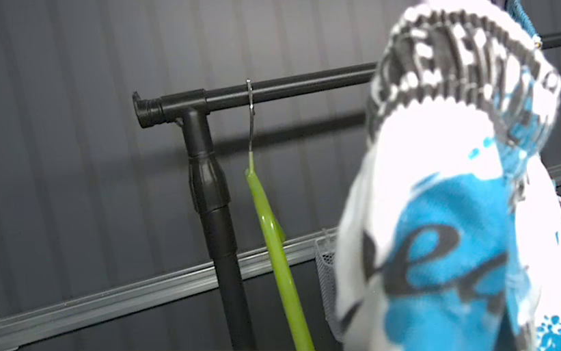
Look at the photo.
- depth of point (x=118, y=328)
[m] Digits only.
= 0.746
- Tell me how far it is between point (x=100, y=10) and point (x=124, y=7). [m] Digits only.
= 0.029
- Depth check: is point (x=423, y=256) in front of point (x=37, y=66) from the camera's point of view?
= yes
- Where along the depth axis is point (x=158, y=84), counting from the camera in m? Digits only.
= 0.699
- What is the direct line distance between point (x=118, y=328) and point (x=37, y=66) in m? Digits only.
= 0.346
- I'd like the distance from the camera to point (x=132, y=319). [m] Digits only.
= 0.747
